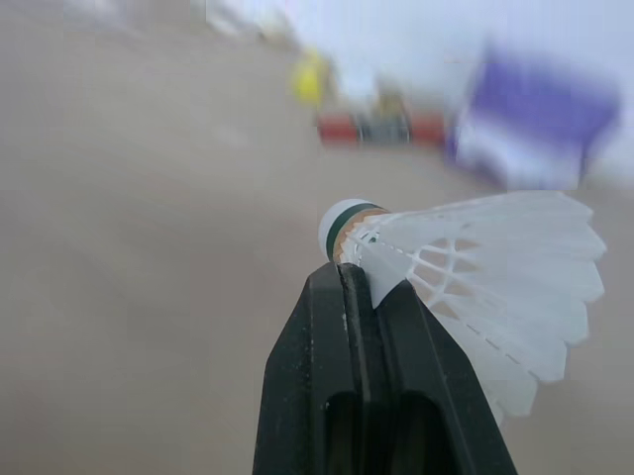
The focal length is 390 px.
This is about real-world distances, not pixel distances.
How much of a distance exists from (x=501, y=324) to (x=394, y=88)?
0.484 metres

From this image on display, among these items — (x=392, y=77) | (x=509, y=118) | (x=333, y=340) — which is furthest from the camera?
(x=392, y=77)

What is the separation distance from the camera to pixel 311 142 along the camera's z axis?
36.9 cm

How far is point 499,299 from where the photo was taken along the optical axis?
114 mm

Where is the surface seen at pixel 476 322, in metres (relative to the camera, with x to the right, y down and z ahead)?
(0.046, 0.024, 0.112)

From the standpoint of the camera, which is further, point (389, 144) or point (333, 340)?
point (389, 144)

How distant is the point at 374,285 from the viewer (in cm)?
7.5

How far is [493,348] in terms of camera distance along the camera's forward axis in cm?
11.4

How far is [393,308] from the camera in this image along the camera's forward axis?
69 millimetres

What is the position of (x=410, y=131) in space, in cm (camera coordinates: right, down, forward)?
(10.2, -12.0, 42.7)

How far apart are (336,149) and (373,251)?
0.979 ft

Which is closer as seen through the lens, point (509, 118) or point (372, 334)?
point (372, 334)

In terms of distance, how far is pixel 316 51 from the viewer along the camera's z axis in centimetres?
55.8

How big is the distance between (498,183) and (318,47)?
1.067 feet

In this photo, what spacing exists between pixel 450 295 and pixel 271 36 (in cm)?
57.3

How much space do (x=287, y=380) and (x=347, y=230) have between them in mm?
53

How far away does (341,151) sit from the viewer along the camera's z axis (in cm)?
37.2

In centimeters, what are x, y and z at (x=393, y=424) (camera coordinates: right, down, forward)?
(1.2, 2.9, 6.0)

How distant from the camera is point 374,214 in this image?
11.0 centimetres

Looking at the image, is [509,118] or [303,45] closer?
[509,118]

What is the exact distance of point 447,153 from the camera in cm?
41.9

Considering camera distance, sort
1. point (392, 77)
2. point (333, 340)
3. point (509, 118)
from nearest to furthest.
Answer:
point (333, 340) → point (509, 118) → point (392, 77)
